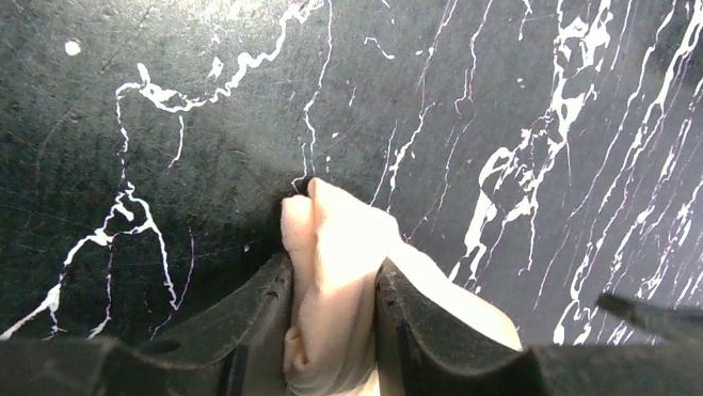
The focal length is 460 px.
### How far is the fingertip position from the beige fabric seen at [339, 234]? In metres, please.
Roughly 0.020 metres.

